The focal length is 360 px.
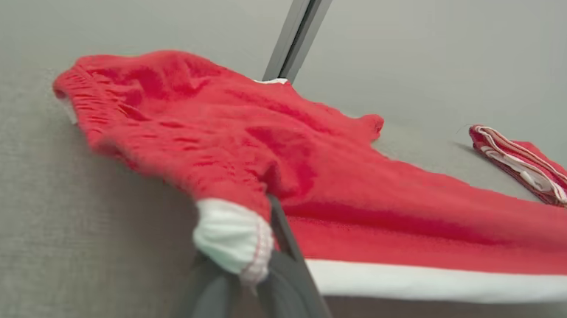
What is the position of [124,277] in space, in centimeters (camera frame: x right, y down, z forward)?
(-7.0, 5.2, 15.2)

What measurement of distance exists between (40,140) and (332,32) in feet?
1.934

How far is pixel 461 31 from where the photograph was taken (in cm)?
75.1

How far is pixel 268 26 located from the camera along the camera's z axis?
65.8 cm

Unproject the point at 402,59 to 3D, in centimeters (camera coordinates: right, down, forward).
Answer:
(23.6, -19.9, 75.9)

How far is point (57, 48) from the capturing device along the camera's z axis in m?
0.308

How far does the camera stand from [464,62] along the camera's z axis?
0.797 metres

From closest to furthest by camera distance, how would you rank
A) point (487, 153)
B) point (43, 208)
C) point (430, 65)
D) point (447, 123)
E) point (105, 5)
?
point (43, 208) → point (487, 153) → point (105, 5) → point (430, 65) → point (447, 123)

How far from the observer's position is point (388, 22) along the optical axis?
70.6cm

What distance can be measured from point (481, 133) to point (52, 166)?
0.518 m

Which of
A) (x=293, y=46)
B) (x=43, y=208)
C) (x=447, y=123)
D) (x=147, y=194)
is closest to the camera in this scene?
(x=43, y=208)

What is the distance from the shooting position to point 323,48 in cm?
71.0

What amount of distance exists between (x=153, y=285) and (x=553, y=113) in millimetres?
1084

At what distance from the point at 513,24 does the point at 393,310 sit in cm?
77.9

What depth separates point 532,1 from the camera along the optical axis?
0.744 m

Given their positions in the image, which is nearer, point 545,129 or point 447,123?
point 447,123

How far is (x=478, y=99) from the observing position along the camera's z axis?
2.840 feet

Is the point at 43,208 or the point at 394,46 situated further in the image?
the point at 394,46

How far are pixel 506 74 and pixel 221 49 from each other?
625 mm

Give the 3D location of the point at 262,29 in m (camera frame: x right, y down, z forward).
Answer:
(-0.039, -0.230, 0.658)

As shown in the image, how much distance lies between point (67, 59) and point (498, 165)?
1.674ft

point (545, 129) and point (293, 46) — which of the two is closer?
point (293, 46)

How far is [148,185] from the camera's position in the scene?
199mm
